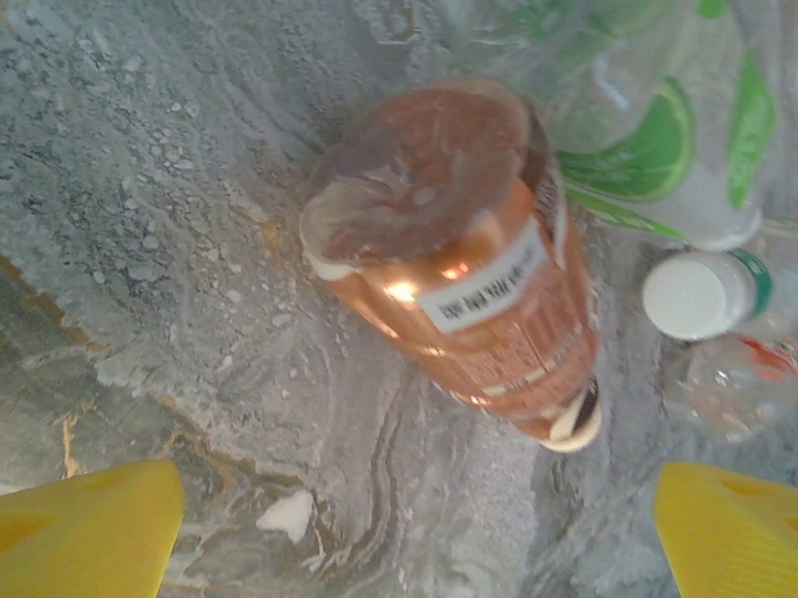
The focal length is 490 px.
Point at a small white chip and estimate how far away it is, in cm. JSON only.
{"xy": [287, 513], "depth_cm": 16.4}
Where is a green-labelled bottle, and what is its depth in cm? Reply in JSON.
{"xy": [648, 137], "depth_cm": 12.3}
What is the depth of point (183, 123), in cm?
11.0
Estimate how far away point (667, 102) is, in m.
0.118
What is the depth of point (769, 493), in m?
0.072
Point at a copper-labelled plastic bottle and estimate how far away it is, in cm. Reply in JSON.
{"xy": [461, 274], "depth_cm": 9.2}
